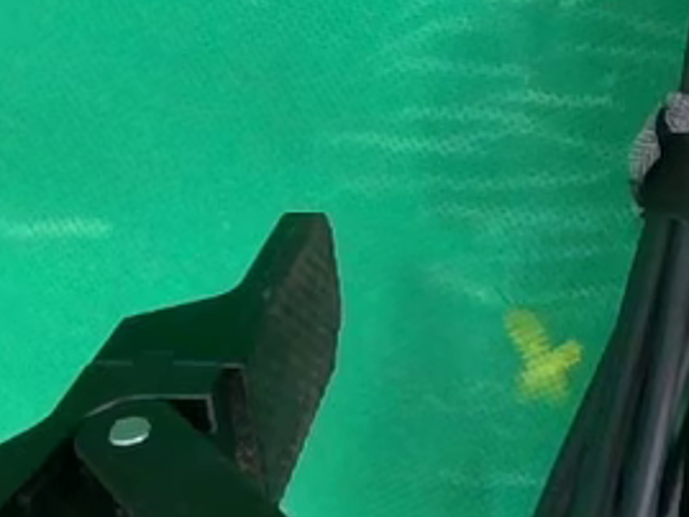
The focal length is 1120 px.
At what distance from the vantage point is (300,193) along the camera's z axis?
195 mm

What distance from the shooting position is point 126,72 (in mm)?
198

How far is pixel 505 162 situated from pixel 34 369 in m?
0.093

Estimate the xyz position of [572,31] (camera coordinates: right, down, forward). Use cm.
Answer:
(3.6, -3.6, 17.5)

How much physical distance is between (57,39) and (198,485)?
4.55 inches

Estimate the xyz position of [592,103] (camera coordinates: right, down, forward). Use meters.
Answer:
(0.040, -0.025, 0.177)

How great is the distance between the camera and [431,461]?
203mm

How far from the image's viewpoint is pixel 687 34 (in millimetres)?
170

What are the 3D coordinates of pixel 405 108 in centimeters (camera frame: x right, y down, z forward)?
(1.0, -2.5, 18.6)

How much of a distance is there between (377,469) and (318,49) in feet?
0.246

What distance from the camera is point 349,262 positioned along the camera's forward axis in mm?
197

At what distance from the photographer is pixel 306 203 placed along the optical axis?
19.6 centimetres

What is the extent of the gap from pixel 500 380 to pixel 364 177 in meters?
0.042

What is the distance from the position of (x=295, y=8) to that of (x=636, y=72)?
5.6 cm

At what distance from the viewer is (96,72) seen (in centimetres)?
19.9

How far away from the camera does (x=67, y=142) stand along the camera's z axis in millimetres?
204

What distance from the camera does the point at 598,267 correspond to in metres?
0.185
